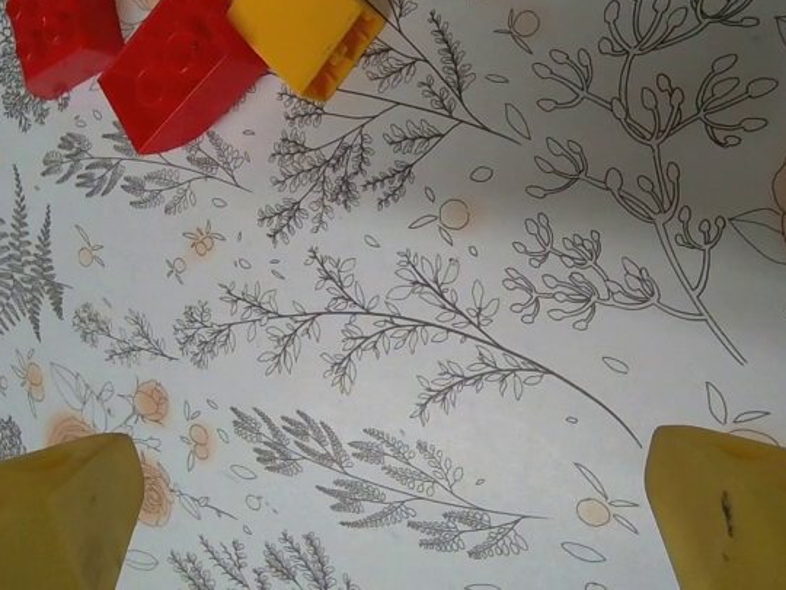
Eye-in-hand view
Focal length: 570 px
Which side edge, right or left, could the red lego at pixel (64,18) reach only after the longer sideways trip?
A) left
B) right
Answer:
B) right
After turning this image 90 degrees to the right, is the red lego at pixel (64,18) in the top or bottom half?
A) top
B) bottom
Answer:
A) top
